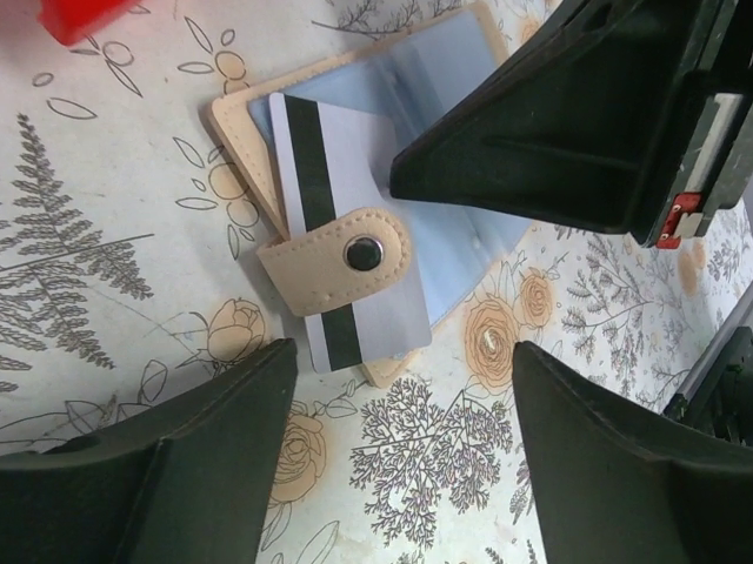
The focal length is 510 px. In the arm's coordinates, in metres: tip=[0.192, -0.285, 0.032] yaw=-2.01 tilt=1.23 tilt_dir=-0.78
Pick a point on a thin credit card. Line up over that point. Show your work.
Thin credit card: pixel (334, 141)
Where the gripper would land: (366, 354)
Error right in the image ≈ -0.015 m
Error up in the image ≈ 0.069 m
Image right, in the arm's axes = (cos(yaw), sin(yaw)) = (cos(-2.01), sin(-2.01)) = (-0.425, -0.905)
Image up, in the arm's axes = (-sin(yaw), cos(yaw)) = (0.905, -0.425)
Move = error right · image right + error up · image up = -0.015 · (-0.425, -0.905) + 0.069 · (0.905, -0.425) = (0.069, -0.016) m
Target = tip + move = (0.192, -0.285) + (0.069, -0.016) = (0.261, -0.301) m
Length of the move = √(0.069² + (-0.016)²) = 0.071 m
Lined up to begin with (within 0.02 m)? 0.071 ≥ 0.02, so no
